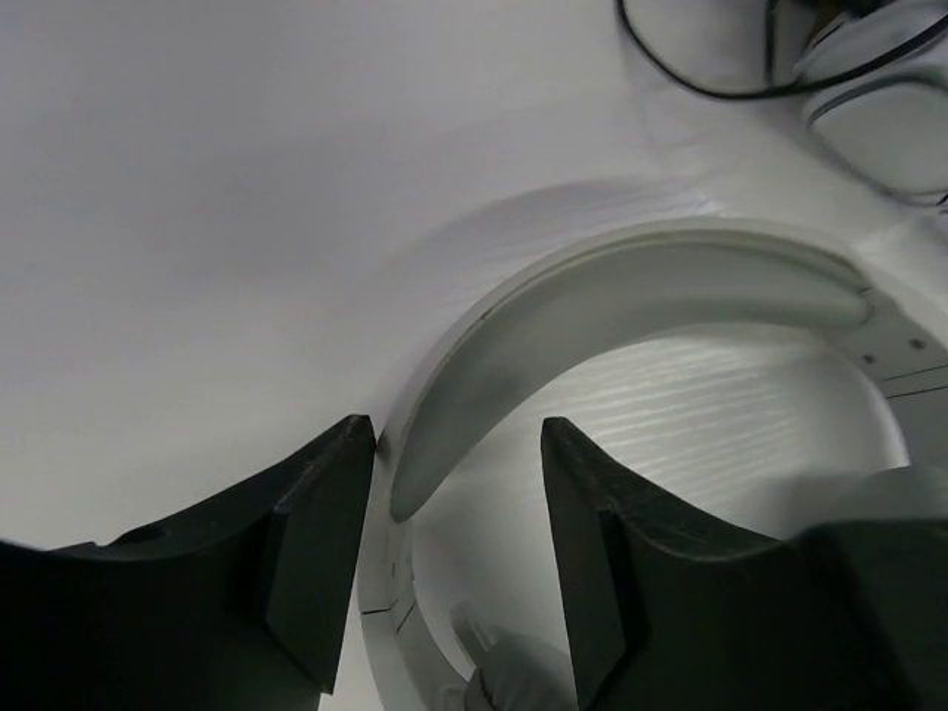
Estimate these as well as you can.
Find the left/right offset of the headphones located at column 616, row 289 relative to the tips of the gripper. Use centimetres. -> right by 4.2
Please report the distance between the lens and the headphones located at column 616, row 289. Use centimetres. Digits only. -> 15.2
